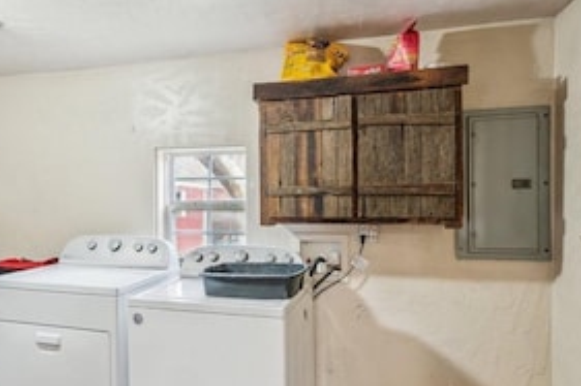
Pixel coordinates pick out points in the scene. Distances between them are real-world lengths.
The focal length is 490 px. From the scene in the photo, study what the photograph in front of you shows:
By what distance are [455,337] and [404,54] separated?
4.77ft

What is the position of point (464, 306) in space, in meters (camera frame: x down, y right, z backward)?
(0.59, 0.86, -2.61)

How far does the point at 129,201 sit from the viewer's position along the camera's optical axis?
9.75 feet

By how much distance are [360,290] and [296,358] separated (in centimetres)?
67

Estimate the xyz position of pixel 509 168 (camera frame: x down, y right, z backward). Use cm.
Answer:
(-11, 104, -254)

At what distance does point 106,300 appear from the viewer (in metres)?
2.14

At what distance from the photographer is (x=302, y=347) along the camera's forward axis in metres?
2.34

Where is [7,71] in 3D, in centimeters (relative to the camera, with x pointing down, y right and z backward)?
(-81, -191, -305)

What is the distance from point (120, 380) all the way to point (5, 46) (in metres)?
1.91

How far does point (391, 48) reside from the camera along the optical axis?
105 inches

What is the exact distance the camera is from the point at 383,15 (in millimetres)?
2384

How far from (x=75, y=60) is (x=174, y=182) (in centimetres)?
96

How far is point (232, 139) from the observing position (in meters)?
2.85

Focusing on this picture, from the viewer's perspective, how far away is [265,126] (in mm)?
2517

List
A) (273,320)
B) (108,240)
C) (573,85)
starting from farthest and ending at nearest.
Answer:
(108,240), (573,85), (273,320)

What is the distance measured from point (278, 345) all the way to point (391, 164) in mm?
1024

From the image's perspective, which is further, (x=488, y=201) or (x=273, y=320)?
(x=488, y=201)

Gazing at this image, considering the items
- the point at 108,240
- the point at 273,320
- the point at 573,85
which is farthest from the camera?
the point at 108,240

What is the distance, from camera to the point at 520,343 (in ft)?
8.42

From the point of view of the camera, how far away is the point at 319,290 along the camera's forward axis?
2.72 m

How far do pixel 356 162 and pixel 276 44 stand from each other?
0.84 m

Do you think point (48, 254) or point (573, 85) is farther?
point (48, 254)

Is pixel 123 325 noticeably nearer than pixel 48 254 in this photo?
Yes
